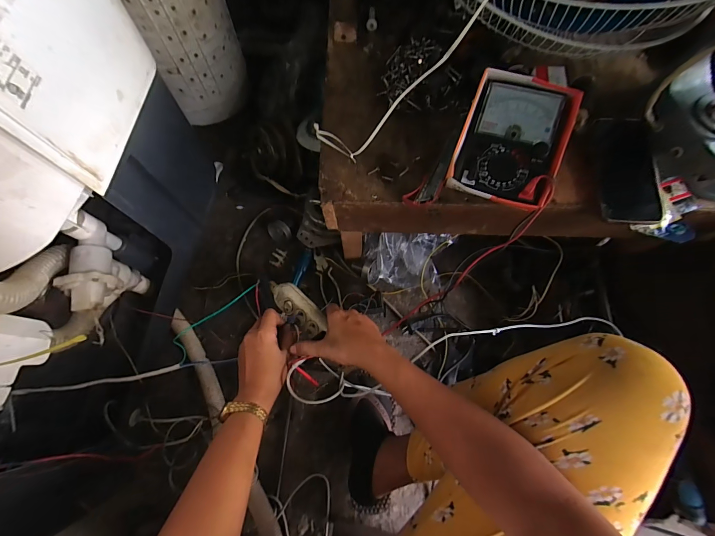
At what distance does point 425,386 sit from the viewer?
1.187ft

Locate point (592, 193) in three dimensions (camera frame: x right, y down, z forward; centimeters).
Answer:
(32.6, -10.4, 45.6)

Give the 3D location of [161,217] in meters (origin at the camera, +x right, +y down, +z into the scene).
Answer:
(-0.344, -0.088, 0.579)

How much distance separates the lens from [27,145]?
345 mm

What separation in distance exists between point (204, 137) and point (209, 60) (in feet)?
0.71

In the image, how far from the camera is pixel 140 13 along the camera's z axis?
0.58 m

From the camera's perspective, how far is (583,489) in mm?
318

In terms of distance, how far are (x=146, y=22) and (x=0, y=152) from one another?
41.5cm

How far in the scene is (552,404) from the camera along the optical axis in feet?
1.09

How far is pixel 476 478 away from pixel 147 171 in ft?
2.01

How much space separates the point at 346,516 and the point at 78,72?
788 millimetres

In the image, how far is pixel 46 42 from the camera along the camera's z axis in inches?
13.40

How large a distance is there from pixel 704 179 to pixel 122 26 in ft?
2.61

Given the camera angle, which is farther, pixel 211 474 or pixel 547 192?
pixel 547 192

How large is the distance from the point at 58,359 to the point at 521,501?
2.530ft

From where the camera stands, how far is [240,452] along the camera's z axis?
359mm

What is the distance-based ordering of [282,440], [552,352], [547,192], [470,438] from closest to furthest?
[470,438] → [552,352] → [547,192] → [282,440]

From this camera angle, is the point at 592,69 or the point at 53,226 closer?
the point at 53,226

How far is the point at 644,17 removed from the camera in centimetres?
36.1

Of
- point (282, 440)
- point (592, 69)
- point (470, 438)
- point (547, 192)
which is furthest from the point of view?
point (282, 440)

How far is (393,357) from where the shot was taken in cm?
39.9

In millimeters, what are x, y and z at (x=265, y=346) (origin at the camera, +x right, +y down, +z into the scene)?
(-127, 108, 456)

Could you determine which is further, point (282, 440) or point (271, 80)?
point (271, 80)
